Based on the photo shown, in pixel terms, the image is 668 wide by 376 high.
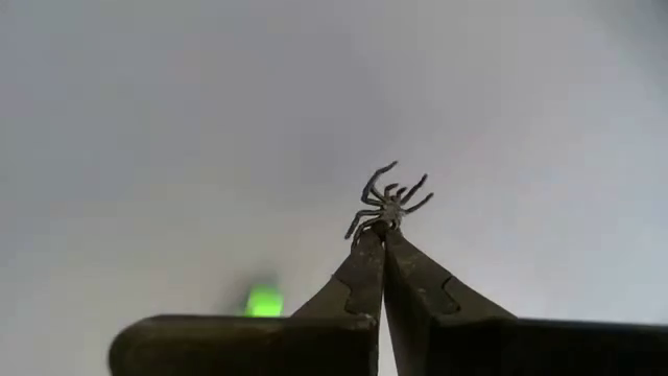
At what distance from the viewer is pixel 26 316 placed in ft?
0.387

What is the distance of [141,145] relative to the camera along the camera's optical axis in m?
0.106

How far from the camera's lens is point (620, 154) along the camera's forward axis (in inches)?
6.05

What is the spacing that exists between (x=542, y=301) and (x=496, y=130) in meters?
0.106

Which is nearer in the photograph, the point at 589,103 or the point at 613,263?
the point at 589,103

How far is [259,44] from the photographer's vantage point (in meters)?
0.103

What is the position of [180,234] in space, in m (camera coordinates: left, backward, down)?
(0.056, -0.120, 0.015)

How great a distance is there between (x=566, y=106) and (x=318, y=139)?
0.339 ft

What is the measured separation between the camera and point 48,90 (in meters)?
0.095

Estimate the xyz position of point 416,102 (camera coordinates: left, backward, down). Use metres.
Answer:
(-0.029, -0.122, -0.032)

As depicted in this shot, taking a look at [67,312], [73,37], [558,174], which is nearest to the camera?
[73,37]

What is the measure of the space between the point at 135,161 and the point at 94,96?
0.021m

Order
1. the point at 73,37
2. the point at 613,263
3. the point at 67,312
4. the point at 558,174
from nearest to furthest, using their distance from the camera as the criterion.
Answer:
1. the point at 73,37
2. the point at 67,312
3. the point at 558,174
4. the point at 613,263

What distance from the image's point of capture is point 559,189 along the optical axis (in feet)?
0.503

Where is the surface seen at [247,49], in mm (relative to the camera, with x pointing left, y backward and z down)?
(27, -103, -43)

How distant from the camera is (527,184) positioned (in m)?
0.148

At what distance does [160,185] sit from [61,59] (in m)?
0.044

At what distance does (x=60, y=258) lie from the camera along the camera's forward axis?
0.113 metres

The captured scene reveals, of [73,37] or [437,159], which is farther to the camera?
[437,159]

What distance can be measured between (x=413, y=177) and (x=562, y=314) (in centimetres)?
13.3

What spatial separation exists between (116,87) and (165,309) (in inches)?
3.24

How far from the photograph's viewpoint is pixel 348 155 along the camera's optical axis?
12.3 centimetres
